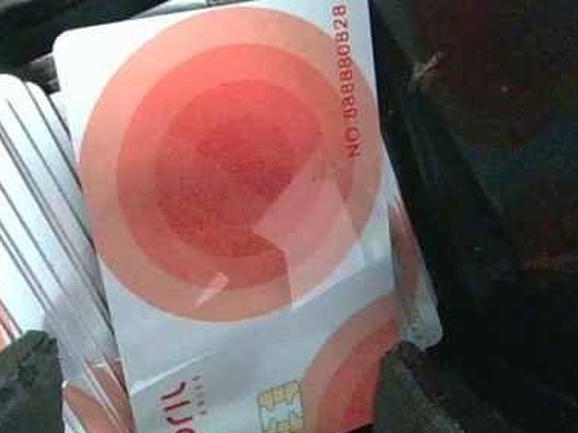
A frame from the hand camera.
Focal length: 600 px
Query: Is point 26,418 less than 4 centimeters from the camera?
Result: no
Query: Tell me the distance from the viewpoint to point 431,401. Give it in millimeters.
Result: 76 millimeters
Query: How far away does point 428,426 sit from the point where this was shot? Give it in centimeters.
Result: 7.6 centimeters
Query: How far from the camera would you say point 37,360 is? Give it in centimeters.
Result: 8.2 centimeters
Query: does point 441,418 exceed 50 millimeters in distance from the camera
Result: yes
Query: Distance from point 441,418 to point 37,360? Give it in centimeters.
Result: 5.3 centimeters
